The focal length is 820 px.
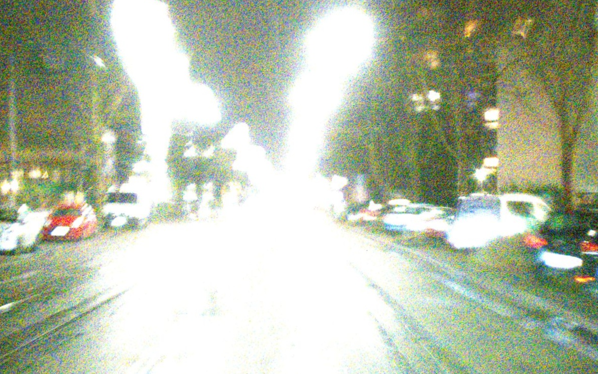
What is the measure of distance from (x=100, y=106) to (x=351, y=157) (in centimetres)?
3846

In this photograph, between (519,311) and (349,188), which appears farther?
(349,188)

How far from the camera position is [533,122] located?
173 ft

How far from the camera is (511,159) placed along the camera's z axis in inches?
2096

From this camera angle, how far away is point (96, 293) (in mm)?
13662

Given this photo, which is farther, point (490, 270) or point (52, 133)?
point (52, 133)

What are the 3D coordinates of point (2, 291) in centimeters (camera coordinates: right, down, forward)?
(-524, 175, 1458)

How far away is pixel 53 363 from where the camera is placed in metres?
7.83

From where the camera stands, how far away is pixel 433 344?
9123mm

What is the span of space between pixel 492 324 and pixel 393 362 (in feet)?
10.4

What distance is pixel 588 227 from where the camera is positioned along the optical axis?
12600mm

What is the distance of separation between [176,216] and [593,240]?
55.6m

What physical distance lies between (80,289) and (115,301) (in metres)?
1.64

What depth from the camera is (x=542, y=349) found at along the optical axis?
910 cm

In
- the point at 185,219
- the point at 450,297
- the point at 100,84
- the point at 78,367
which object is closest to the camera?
the point at 78,367

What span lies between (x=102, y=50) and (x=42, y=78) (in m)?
42.1

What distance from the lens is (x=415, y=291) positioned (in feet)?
48.8

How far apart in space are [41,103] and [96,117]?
41.7 meters

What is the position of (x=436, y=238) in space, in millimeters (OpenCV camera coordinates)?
(4954, 1785, 29498)

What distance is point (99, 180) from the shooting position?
131ft

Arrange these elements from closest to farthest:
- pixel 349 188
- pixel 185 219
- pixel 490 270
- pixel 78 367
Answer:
pixel 78 367 < pixel 490 270 < pixel 185 219 < pixel 349 188

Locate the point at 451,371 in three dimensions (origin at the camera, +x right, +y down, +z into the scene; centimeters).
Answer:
(147, 168, 782)

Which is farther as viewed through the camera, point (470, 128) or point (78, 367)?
point (470, 128)
